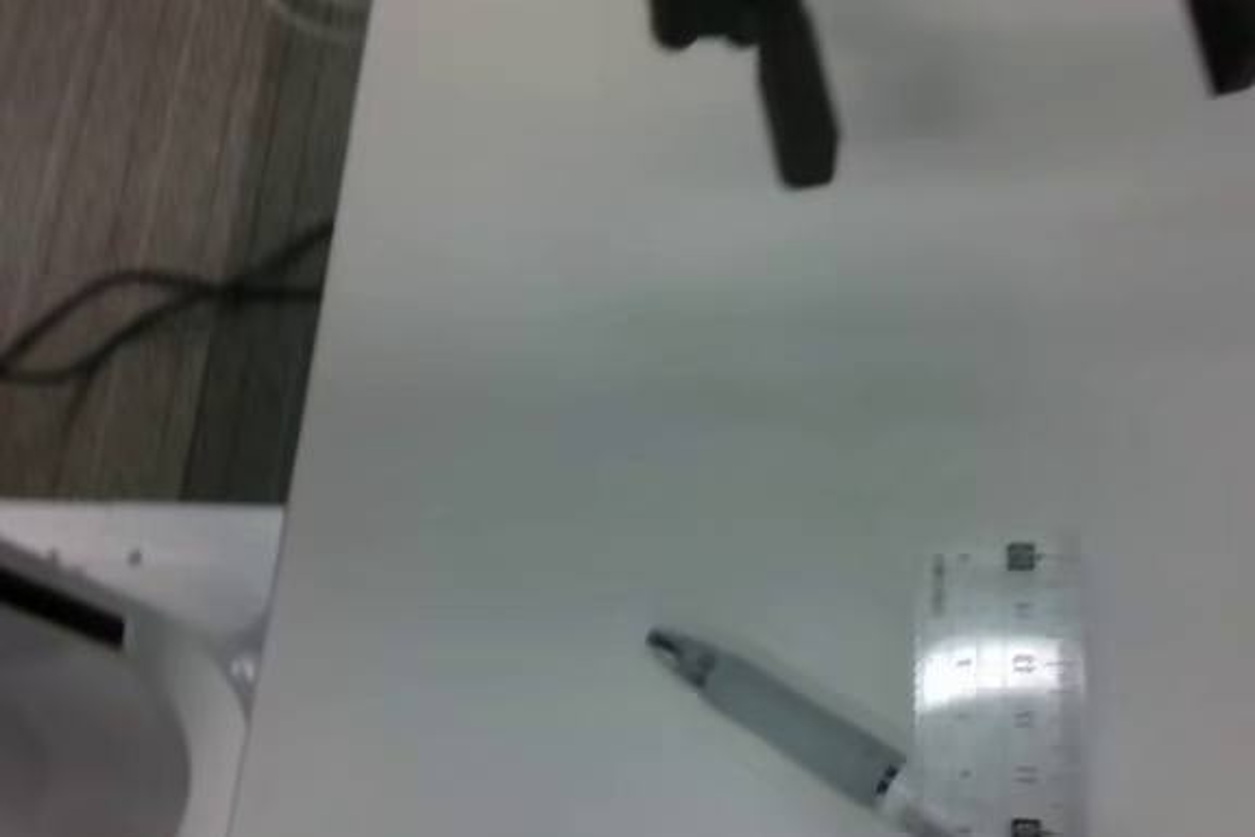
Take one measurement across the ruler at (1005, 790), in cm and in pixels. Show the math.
Real size ≈ 3.0 cm
Edges: (918, 793), (1086, 789)
Size in pixels = sqrt((1086 - 918)^2 + (793 - 789)^2) = 168 px
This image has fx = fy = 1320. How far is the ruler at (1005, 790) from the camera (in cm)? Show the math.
Distance from the camera = focal length * real size / size in pixels = 1320 * 3.0 / 168 = 23.6 cm
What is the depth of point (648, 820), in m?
0.26
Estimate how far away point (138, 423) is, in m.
1.18
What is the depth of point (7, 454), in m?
1.20
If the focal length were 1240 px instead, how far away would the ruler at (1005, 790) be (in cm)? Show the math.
Distance from the camera = focal length * real size / size in pixels = 1240 * 3.0 / 168 = 22.1 cm
